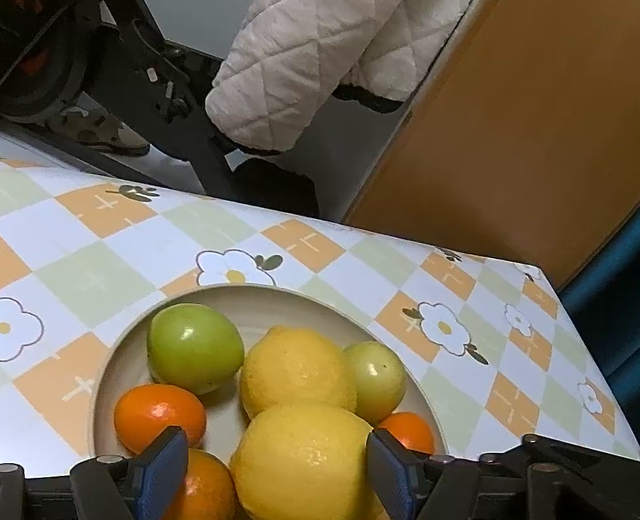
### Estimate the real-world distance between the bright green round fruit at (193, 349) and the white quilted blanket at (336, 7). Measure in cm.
That's roughly 54.9 centimeters.

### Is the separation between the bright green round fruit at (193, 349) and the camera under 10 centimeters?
No.

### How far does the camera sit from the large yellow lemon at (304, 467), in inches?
Around 5.8 inches.

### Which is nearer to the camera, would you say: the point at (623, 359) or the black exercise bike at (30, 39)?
The point at (623, 359) is closer to the camera.

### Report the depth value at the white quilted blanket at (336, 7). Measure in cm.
Its depth is about 59.1 centimeters.

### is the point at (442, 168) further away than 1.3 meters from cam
No.

